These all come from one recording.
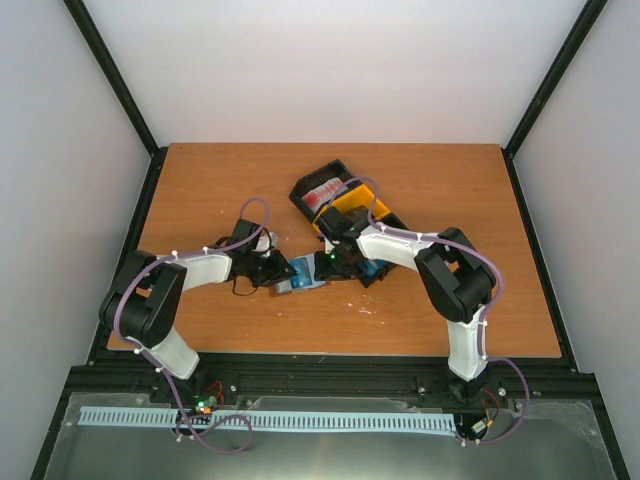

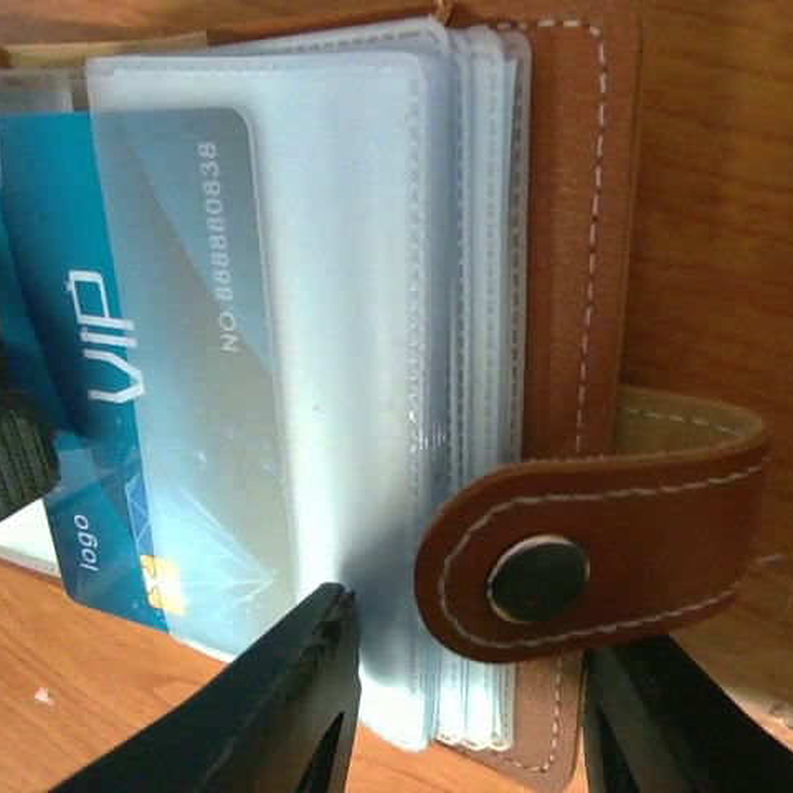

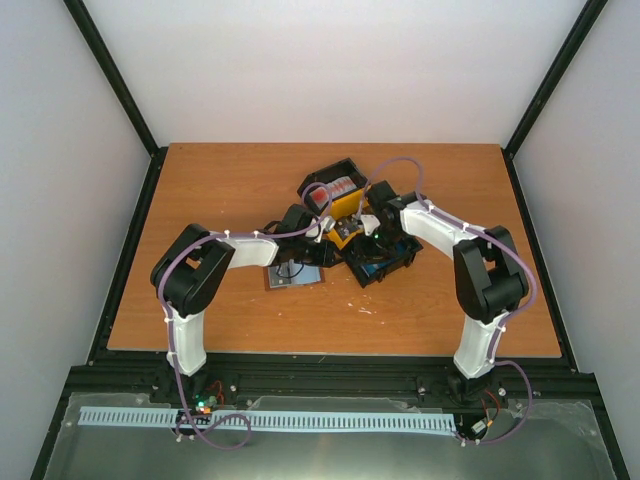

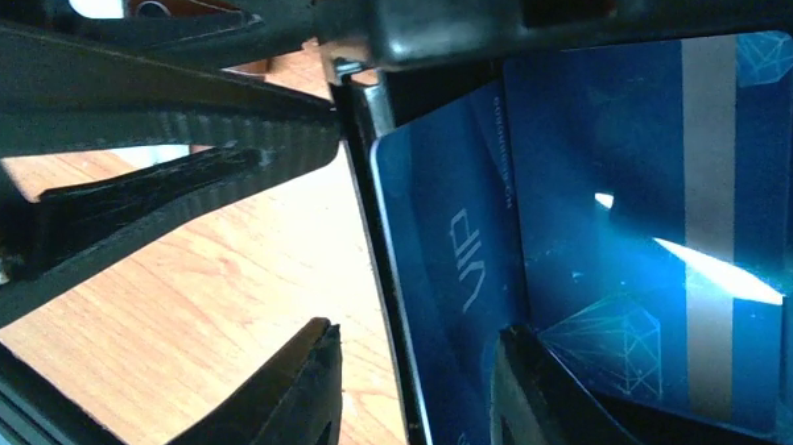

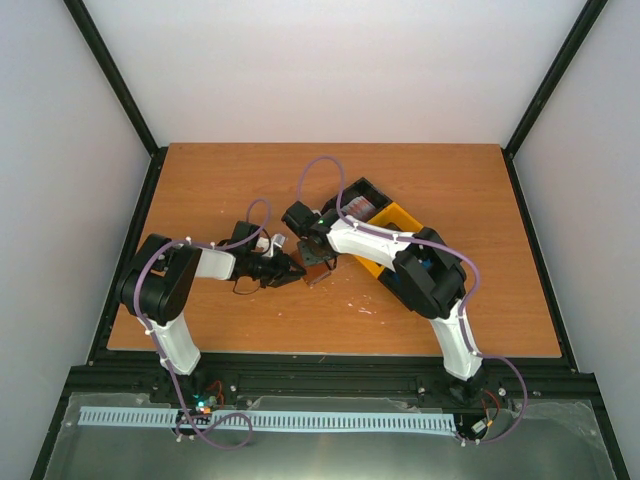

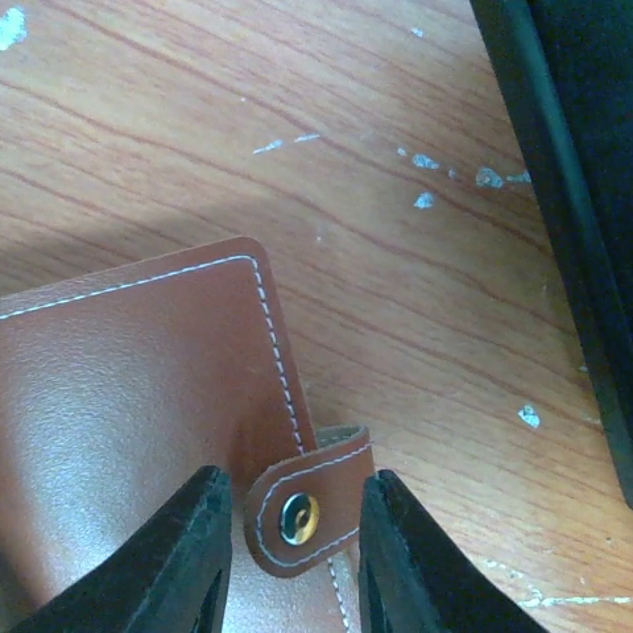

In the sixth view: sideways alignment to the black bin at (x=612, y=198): right: 0.05 m
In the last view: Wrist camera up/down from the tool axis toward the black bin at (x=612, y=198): up
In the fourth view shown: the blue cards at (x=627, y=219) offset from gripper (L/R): right: 0.04 m
